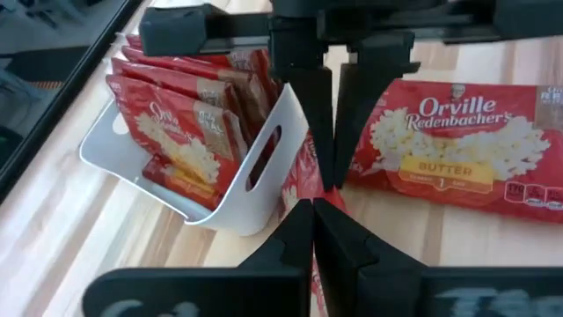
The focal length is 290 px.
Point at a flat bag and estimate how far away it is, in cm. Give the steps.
Pixel: (453, 144)
Edges: (454, 204), (460, 83)
Span in the image = sqrt((460 - 454)^2 + (204 - 83)^2) = 121 px
Actual span ≈ 9.9 cm
Distance = focal length * actual span / span in the image = 290 * 9.9 / 121 = 23.7 cm
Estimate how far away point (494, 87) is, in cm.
22.3
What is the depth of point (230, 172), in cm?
24.0
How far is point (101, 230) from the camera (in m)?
0.346
